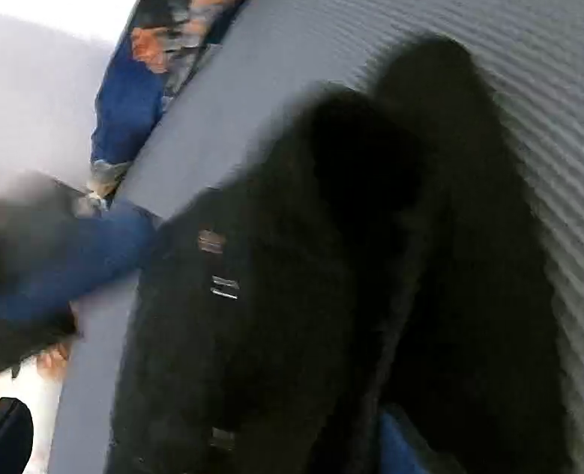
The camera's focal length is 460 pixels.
I want to know how far the spot at (x=519, y=82) is from the camera. Measure in mm. No need to be exact. Answer in a sentence.
Its depth is about 149 mm.

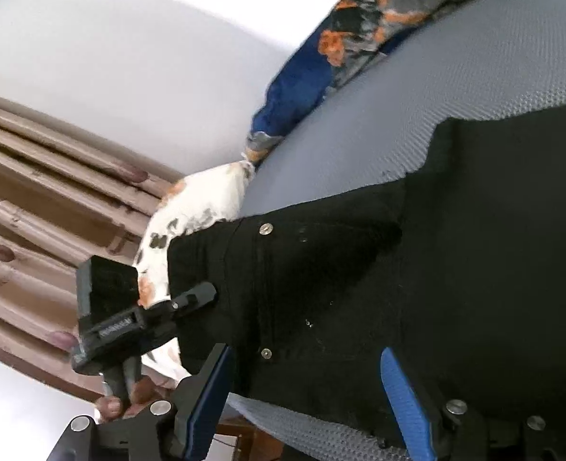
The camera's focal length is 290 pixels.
I want to know how far the spot at (x=531, y=156) is from the camera. Measure in mm. No need to be exact. Answer in a sentence.
Its depth is about 132 mm.

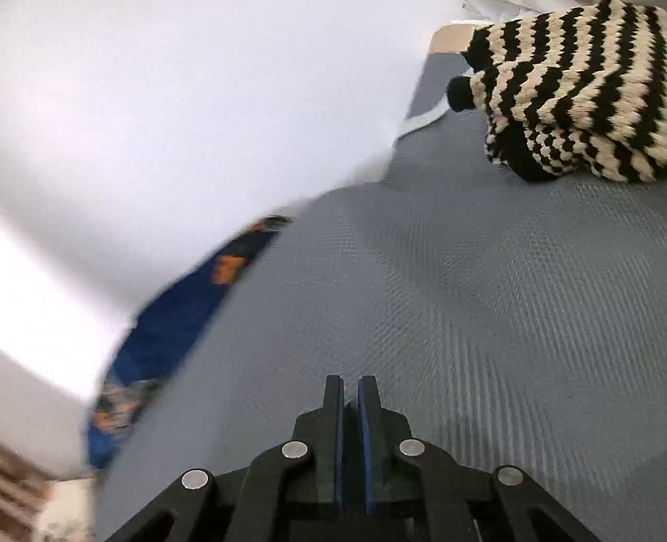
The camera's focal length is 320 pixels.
I want to know how far the spot at (x=468, y=269) is from the camera. Measure in mm. No need to be exact. Answer in a sentence.
Its depth is about 249 mm.

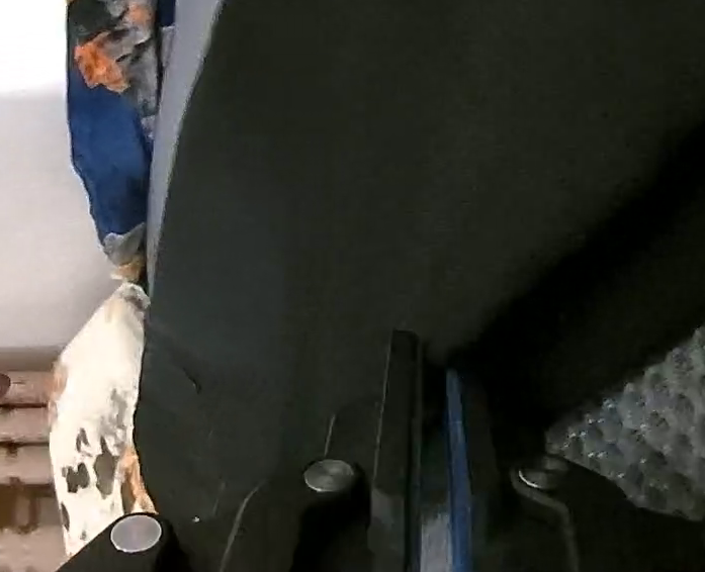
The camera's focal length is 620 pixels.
I want to know how far the spot at (x=629, y=379) is from the camera. Measure in mm. No need to be exact. Answer in a sentence.
Its depth is about 92 mm.

